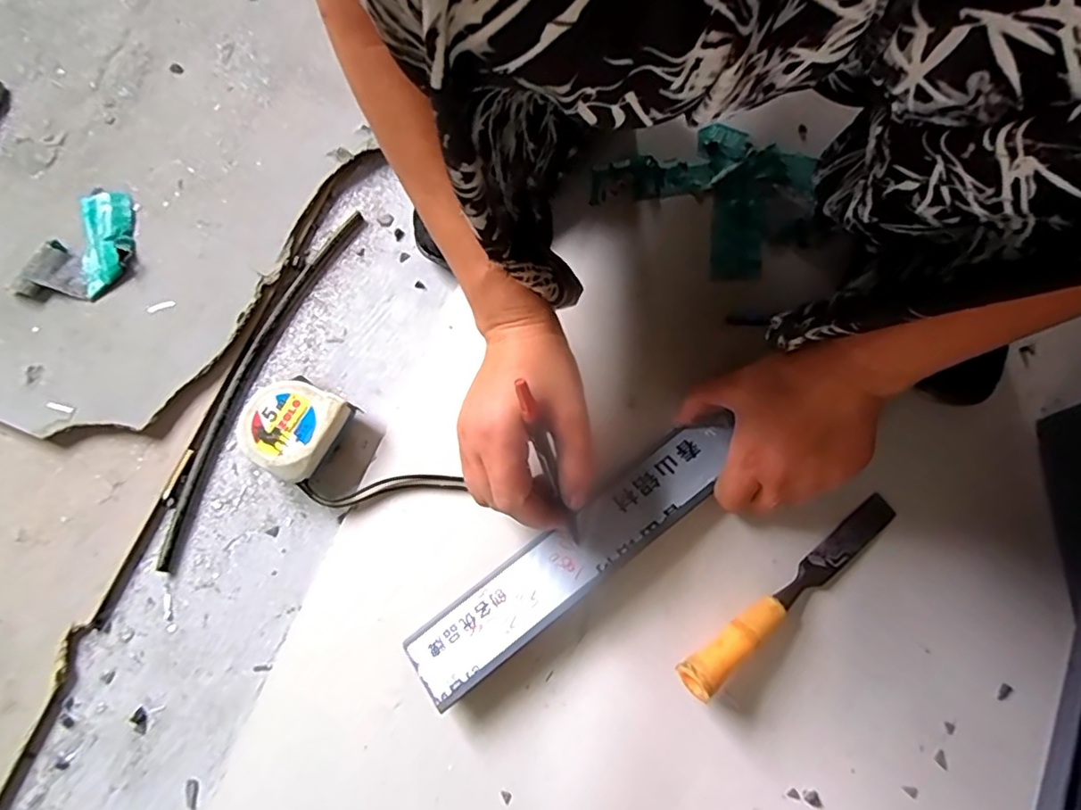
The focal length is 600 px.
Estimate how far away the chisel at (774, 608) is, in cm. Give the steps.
Edge pixels: (688, 688), (883, 498)
Actual size ~ 18.4 cm
Apparent size = sqrt((883 - 688)**2 + (688 - 498)**2) = 272 px
Distance from the camera = focal length * actual size / apparent size = 600 * 18.4 / 272 = 40.6 cm
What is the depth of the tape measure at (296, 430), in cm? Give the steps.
Edge pixels: (316, 386), (260, 467)
Actual size ~ 7.2 cm
Apparent size = sqrt((316 - 260)**2 + (467 - 386)**2) = 98 px
Distance from the camera = focal length * actual size / apparent size = 600 * 7.2 / 98 = 44.1 cm
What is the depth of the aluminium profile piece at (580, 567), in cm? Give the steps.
Edge pixels: (421, 678), (731, 426)
Actual size ~ 27.1 cm
Apparent size = sqrt((731 - 421)**2 + (678 - 426)**2) = 400 px
Distance from the camera = focal length * actual size / apparent size = 600 * 27.1 / 400 = 40.6 cm
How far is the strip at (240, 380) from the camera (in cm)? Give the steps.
Edge pixels: (354, 212), (154, 568)
Actual size ~ 31.8 cm
Apparent size = sqrt((354 - 154)**2 + (568 - 212)**2) = 408 px
Distance from the camera = focal length * actual size / apparent size = 600 * 31.8 / 408 = 46.8 cm
